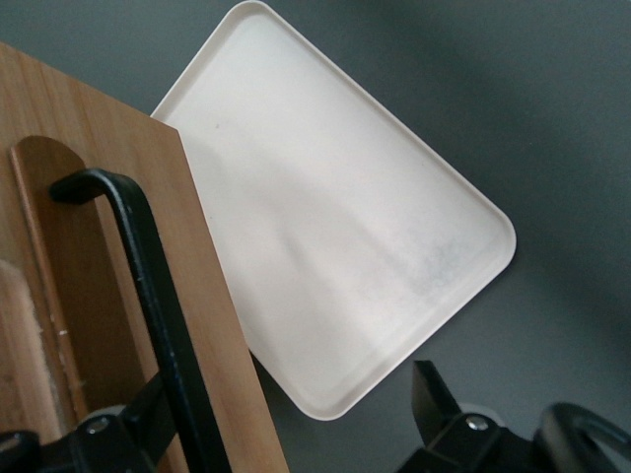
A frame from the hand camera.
Depth-wise, which is further back, pixel [292, 420] or pixel [116, 55]?
pixel [116, 55]
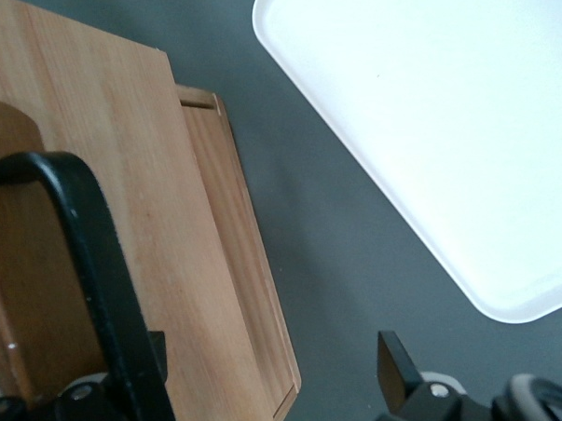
Depth-wise, which is further back, pixel [110, 150] or pixel [56, 420]?
pixel [110, 150]
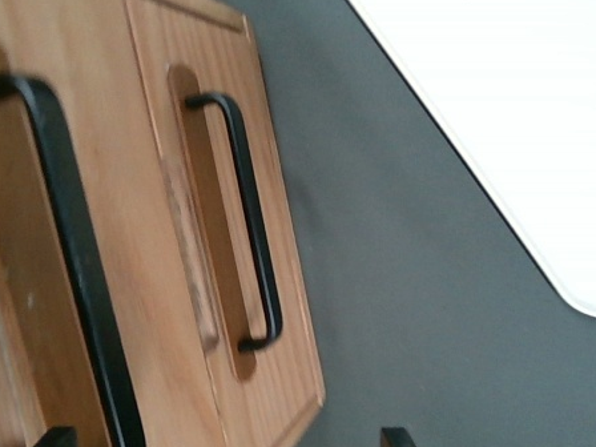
Depth-wise, which is further back, pixel [0, 297] or pixel [180, 410]?
pixel [180, 410]
